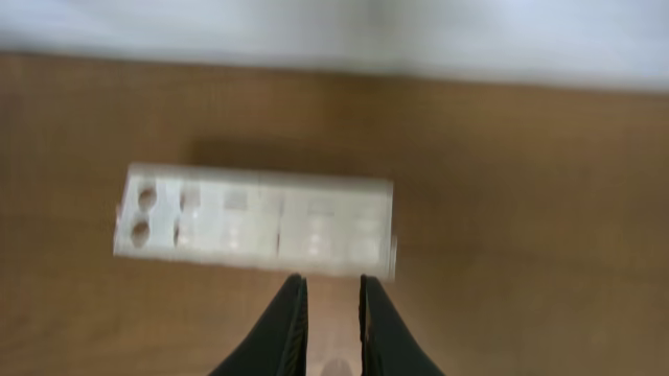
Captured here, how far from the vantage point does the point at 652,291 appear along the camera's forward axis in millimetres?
281

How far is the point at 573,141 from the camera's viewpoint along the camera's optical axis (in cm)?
31.0

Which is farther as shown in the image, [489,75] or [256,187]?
[489,75]

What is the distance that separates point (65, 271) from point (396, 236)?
0.991 feet

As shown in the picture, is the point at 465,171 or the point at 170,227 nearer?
the point at 170,227

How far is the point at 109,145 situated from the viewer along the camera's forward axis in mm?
332

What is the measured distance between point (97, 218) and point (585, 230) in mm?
440

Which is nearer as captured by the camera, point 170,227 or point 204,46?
point 170,227

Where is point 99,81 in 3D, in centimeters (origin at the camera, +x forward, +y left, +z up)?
(34.7, 23.8, 11.2)

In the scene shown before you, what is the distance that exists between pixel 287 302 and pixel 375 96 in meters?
0.28

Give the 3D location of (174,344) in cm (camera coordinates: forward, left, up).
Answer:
(29.2, 13.6, -13.1)

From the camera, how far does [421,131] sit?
1.047ft

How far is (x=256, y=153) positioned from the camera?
32.2 centimetres

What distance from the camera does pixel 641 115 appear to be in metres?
0.31

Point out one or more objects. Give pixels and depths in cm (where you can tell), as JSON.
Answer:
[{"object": "rack", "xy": [256, 221], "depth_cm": 22.4}, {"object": "faint clear test tube", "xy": [332, 359]}]

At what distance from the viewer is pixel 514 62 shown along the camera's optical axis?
0.32m

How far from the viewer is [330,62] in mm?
338

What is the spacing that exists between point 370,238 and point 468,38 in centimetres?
20.3
